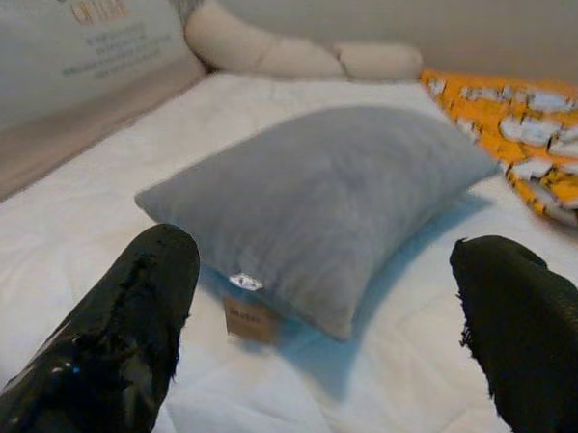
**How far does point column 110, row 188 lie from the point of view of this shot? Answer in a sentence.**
I'd say 596 mm.

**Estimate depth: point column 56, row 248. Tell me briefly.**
471 mm or so.

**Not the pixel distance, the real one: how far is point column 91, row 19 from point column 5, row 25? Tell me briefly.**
Estimated: 190 mm.

